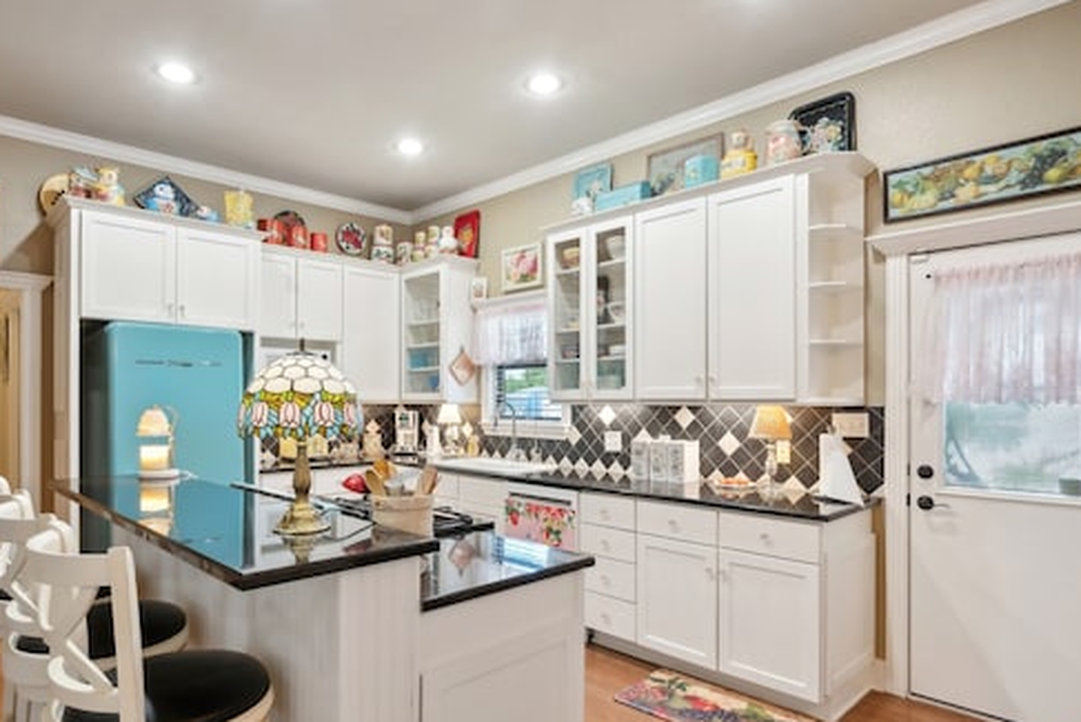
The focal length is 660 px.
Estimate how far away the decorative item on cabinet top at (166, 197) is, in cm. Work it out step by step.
Edges: (133, 196), (197, 209)
Physical size: about 40.4 cm
Apparent size = sqrt((197 - 133)^2 + (209 - 196)^2) = 65 px
Distance = focal length * physical size / apparent size = 660 * 40.4 / 65 = 410.2 cm
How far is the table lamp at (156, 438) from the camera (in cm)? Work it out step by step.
Edges: (156, 405), (159, 479)
Physical size: about 32.9 cm
Apparent size = sqrt((159 - 156)^2 + (479 - 405)^2) = 74 px
Distance = focal length * physical size / apparent size = 660 * 32.9 / 74 = 293.4 cm
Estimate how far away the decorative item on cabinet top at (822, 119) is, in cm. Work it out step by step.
Edges: (789, 116), (856, 116)
Physical size: about 31.8 cm
Apparent size = 856 - 789 = 67 px
Distance = focal length * physical size / apparent size = 660 * 31.8 / 67 = 313.3 cm
